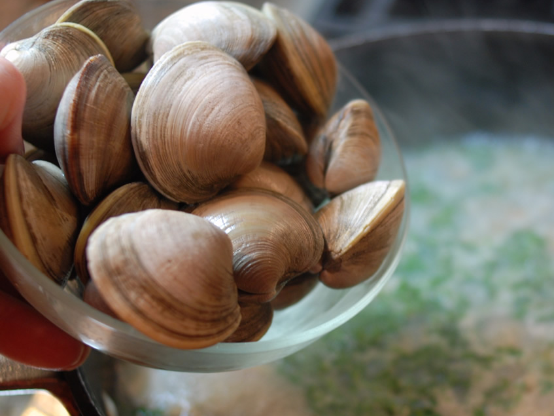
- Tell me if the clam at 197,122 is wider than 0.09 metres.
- No
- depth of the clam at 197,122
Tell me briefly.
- From the viewpoint of this photo, the clam at 197,122 is 0.295 metres away.
